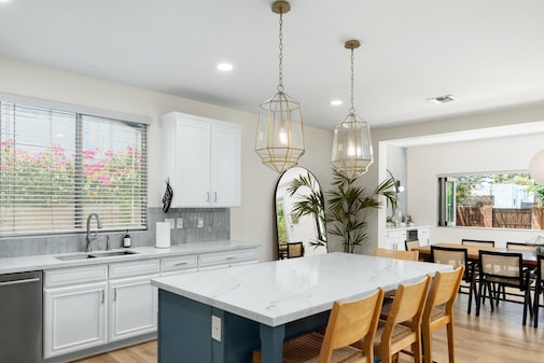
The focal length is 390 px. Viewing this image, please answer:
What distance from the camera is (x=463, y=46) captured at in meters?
3.16

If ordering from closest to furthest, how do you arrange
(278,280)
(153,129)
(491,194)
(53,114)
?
(278,280)
(53,114)
(153,129)
(491,194)

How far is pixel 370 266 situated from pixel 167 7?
2.41 m

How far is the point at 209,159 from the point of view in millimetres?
4497

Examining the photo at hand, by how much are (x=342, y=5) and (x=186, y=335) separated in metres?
2.24

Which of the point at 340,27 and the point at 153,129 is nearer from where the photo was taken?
the point at 340,27

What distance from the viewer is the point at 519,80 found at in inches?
156

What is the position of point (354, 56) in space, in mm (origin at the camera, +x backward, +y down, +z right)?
(-3388, -1060, 704)

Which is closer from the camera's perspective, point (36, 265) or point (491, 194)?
point (36, 265)

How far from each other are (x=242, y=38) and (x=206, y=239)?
2.63 meters

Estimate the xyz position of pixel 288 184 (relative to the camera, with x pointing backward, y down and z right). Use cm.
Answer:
(-583, 5, 24)

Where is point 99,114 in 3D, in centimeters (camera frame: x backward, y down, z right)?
(-392, -68, -175)

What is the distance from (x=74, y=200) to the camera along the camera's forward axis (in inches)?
149

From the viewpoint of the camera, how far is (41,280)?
9.91ft

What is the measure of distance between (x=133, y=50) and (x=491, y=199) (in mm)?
7522

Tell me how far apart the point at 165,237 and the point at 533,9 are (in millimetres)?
3609

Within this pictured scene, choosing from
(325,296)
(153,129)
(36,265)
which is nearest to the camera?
(325,296)

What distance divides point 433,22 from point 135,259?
123 inches

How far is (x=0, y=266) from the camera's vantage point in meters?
2.88

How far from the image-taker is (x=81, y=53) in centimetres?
328

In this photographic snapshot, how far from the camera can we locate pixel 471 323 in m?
4.46

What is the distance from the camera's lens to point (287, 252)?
5555 millimetres

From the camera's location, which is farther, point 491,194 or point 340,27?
point 491,194
